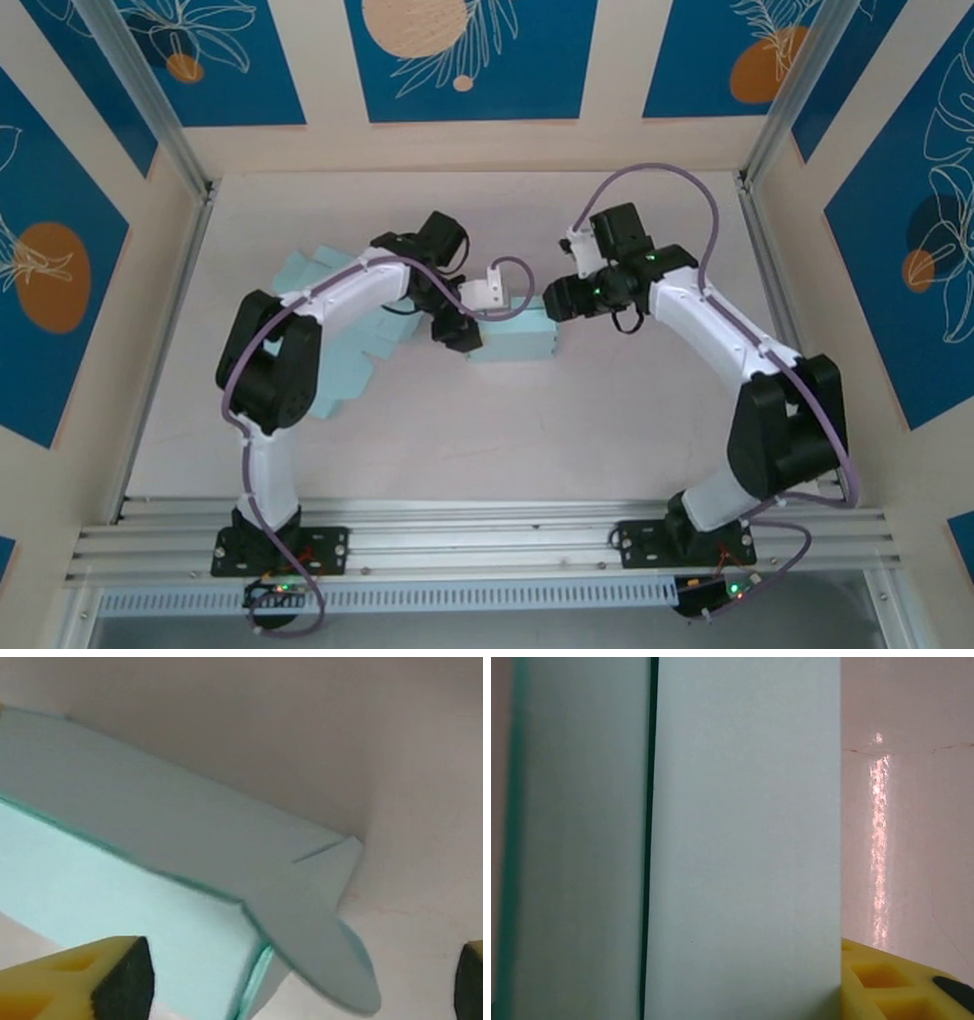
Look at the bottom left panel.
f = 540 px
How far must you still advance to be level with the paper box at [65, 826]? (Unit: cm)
3.9 cm.

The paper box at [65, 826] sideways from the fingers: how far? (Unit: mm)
Left 57 mm.

